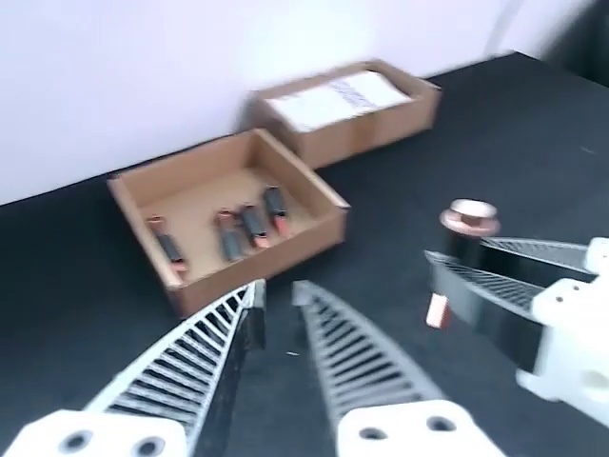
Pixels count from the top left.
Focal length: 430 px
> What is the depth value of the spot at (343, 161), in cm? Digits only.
51.1
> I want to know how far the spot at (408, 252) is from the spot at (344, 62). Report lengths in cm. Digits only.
31.1
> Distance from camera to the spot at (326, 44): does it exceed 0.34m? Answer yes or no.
Yes.
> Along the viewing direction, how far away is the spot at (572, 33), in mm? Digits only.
828
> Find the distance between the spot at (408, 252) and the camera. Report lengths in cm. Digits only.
40.6
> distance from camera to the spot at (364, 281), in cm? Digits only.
38.1
